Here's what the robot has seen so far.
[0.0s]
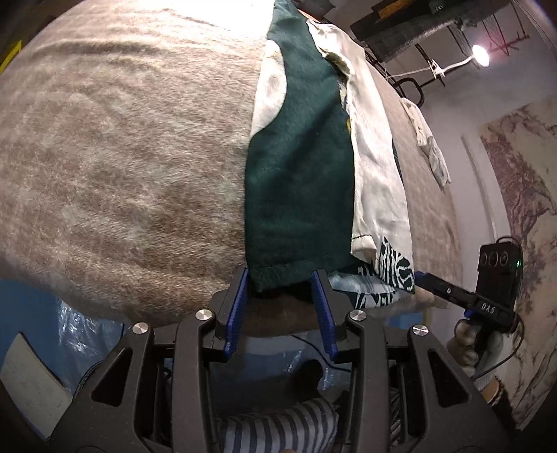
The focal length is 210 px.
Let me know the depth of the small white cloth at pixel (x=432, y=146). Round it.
around 47 cm
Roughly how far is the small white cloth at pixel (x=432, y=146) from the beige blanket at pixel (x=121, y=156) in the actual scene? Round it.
around 66 cm
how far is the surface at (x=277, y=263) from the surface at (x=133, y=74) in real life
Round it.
around 19 cm
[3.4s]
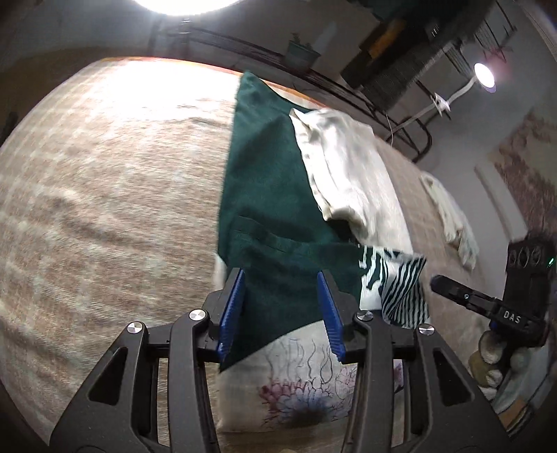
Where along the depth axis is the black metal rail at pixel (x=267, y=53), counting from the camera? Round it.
around 78 cm
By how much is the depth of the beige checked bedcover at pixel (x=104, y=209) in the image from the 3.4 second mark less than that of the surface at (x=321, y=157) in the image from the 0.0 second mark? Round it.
6 cm
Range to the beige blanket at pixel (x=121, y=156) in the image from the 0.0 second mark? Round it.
around 10 cm
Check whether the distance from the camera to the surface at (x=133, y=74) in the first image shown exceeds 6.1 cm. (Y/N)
Y
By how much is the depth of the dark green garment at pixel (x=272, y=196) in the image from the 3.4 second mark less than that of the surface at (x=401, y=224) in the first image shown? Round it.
4 cm
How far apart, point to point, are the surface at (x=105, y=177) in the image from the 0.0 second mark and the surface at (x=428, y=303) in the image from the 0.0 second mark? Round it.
around 42 cm
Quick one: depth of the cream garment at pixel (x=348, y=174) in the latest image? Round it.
around 28 cm
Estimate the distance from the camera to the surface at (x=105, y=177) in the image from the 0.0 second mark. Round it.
around 9 cm
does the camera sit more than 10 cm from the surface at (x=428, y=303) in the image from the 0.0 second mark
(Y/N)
Y
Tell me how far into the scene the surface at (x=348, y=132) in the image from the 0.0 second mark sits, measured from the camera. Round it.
around 22 cm
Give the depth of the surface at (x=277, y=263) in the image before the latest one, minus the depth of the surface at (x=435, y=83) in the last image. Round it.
-89 cm
